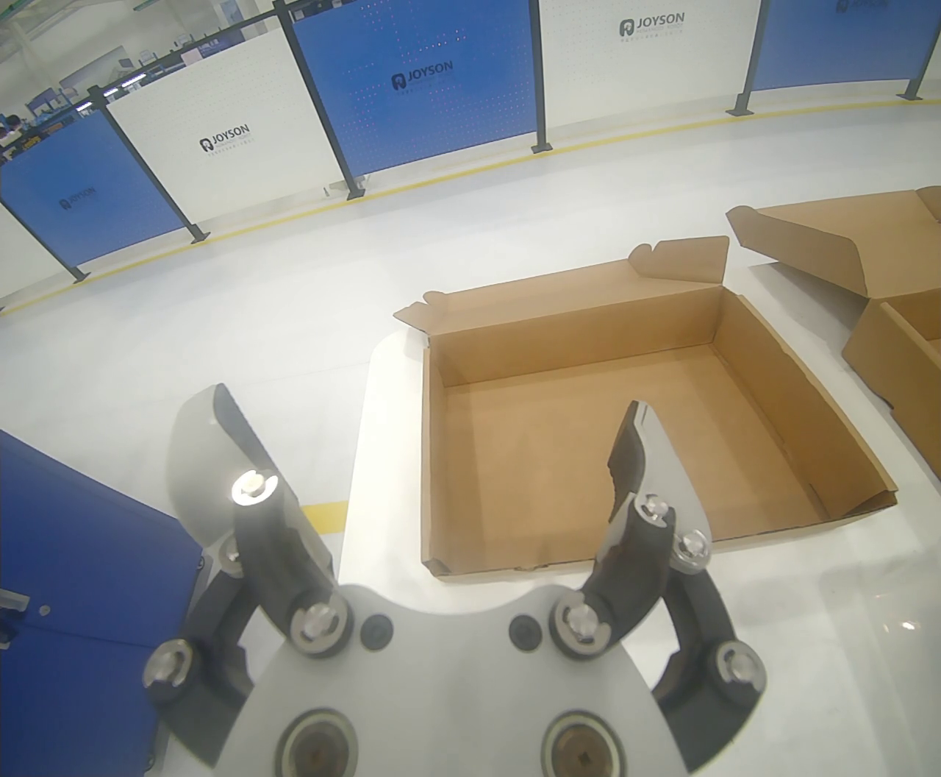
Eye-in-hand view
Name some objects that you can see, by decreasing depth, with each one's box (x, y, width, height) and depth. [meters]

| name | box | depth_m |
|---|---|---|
| white partition panel | [110, 29, 232, 193] | 2.498 |
| blue partition panel | [295, 0, 241, 175] | 2.344 |
| white partition panel | [540, 0, 219, 127] | 2.258 |
| open cardboard box | [396, 237, 499, 338] | 0.394 |

